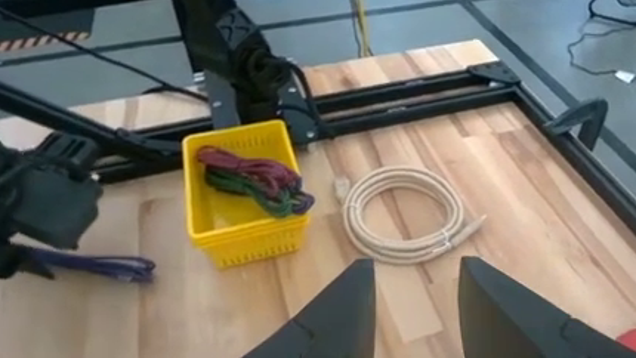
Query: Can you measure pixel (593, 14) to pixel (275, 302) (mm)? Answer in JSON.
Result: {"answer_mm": 2978}
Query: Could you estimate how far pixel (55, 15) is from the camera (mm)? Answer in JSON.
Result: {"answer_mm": 944}
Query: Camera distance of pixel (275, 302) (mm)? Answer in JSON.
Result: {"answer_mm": 473}
